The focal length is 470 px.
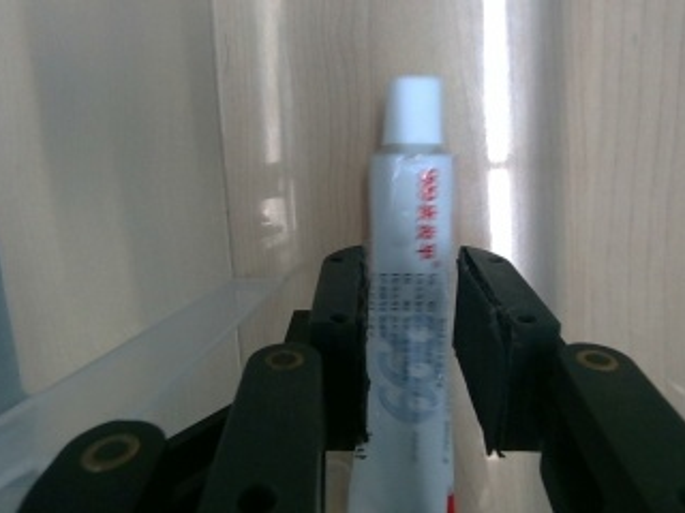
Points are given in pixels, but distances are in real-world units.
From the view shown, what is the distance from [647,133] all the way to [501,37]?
48 mm

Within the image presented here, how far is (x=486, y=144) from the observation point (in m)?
0.127

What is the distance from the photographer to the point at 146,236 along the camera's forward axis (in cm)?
14.2

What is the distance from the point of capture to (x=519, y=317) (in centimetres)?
7.5

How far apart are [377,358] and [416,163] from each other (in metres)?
0.039

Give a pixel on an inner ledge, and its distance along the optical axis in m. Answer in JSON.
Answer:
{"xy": [133, 343], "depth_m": 0.143}

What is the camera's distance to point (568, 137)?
125 mm

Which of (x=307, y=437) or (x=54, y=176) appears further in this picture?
(x=54, y=176)

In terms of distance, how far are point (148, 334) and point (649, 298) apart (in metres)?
0.149

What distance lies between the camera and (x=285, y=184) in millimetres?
135

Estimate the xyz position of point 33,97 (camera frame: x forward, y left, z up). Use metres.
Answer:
(0.138, 0.088, 0.046)

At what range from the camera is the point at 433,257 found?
90 millimetres

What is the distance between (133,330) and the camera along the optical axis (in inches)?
5.77

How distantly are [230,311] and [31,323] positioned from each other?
6.4 cm

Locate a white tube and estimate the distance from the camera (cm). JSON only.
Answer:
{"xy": [412, 214], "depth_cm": 8.9}

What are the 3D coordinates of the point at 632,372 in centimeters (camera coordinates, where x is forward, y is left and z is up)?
(6.5, -4.2, -1.7)

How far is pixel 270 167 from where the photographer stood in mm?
134

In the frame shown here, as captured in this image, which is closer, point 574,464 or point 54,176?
point 574,464
